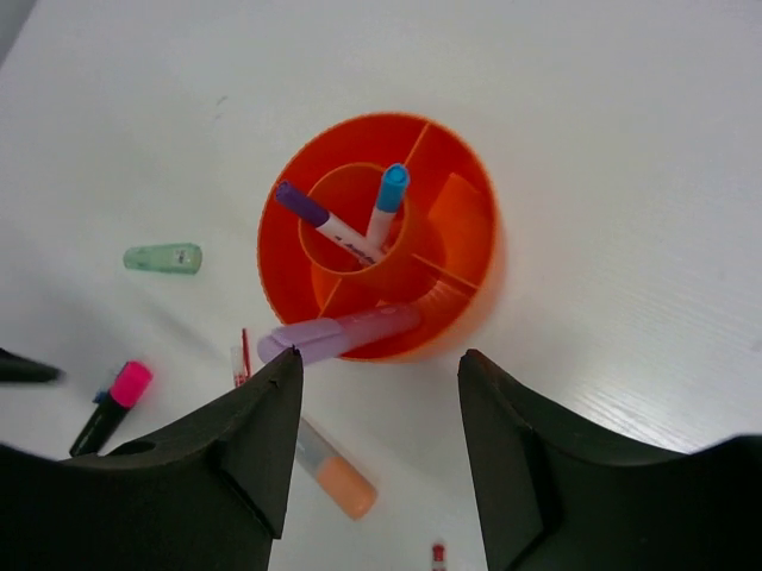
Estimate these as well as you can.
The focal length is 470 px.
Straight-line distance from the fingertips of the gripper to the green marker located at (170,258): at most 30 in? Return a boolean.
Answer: true
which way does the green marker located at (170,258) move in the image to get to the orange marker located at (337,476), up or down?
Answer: down
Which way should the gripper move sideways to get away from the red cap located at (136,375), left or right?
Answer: right
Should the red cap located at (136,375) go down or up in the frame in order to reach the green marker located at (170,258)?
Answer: up
